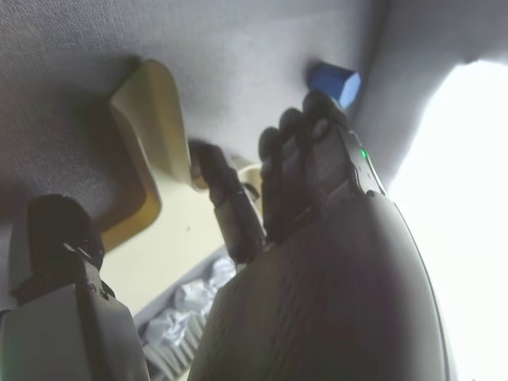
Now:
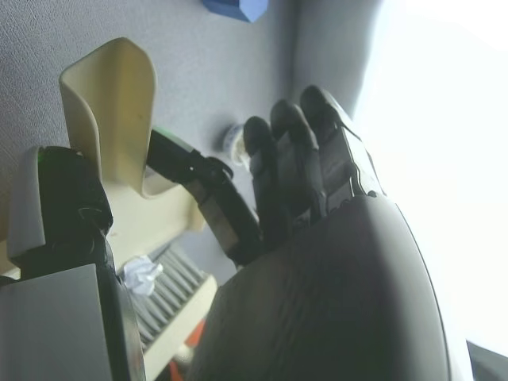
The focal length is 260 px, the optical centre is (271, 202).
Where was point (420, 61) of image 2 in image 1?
[461, 137]
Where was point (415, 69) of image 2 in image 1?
[457, 143]
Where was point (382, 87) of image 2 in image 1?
[428, 153]
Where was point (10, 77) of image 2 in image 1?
[210, 140]
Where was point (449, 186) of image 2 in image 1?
[480, 240]
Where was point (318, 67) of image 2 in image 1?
[375, 130]
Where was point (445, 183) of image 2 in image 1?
[476, 237]
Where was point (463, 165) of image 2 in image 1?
[493, 224]
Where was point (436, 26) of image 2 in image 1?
[477, 114]
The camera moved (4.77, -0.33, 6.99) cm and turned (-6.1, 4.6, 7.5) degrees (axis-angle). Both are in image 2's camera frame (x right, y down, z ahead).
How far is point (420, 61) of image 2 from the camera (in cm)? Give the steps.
Same point in image 1: (461, 137)
Lens distortion: small
Corrected for the turn = (461, 137) rotated by (6.1, -4.6, -7.5) degrees = (425, 88)
Disparity in y = 88 - 61 = 27 px
Pixels from centre = 88 - 202 = -114 px
Depth = (focal length * move down - pixels from centre * move ahead) / disparity = (260 * (-0.33) - (-114) * 6.99) / 27 = (-85.8 - (-796.86)) / 27 = 711.06 / 27 = 26.3 cm
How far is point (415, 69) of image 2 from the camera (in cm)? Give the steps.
Same point in image 1: (457, 143)
Lens distortion: small
Corrected for the turn = (457, 143) rotated by (6.1, -4.6, -7.5) degrees = (422, 95)
Disparity in y = 95 - 69 = 26 px
Pixels from centre = 95 - 202 = -107 px
Depth = (focal length * move down - pixels from centre * move ahead) / disparity = (260 * (-0.33) - (-107) * 6.99) / 26 = (-85.8 - (-747.93)) / 26 = 662.13 / 26 = 25.5 cm
